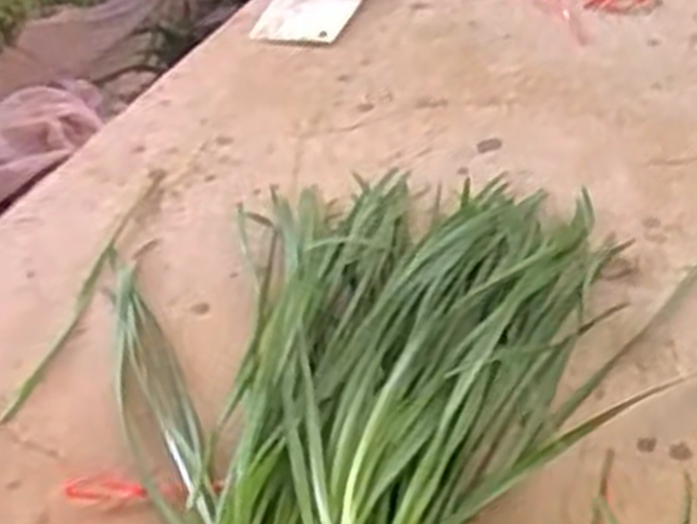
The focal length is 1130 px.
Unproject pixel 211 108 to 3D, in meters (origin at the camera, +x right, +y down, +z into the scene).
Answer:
(-0.115, -0.130, 0.968)

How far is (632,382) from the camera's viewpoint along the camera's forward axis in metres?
0.641

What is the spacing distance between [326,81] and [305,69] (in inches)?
1.49

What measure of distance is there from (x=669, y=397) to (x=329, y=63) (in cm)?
52.4

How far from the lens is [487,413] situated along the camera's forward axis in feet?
1.991

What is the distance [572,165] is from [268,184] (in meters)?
0.233

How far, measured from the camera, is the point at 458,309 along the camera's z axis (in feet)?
2.206

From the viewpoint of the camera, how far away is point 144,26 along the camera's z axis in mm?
1816

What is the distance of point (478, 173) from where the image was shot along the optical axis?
864 millimetres

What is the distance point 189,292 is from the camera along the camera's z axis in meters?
0.753

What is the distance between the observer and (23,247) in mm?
808

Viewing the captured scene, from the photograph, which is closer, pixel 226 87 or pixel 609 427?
pixel 609 427

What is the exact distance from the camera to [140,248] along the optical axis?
80.1 cm

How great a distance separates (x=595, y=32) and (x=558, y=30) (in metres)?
0.035

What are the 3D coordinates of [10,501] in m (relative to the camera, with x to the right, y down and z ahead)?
(-0.177, 0.126, 0.615)

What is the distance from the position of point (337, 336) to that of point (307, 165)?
0.264 meters

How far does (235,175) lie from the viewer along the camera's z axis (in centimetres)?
87.8

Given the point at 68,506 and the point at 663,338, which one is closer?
the point at 68,506

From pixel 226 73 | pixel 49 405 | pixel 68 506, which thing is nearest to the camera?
pixel 68 506

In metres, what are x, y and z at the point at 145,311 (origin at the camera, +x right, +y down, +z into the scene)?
(-0.128, 0.031, 0.736)

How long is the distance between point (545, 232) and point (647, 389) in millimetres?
165

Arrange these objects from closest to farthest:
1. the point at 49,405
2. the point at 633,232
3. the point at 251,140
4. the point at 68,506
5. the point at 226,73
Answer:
the point at 68,506 < the point at 49,405 < the point at 633,232 < the point at 251,140 < the point at 226,73

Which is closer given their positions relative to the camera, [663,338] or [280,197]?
[663,338]
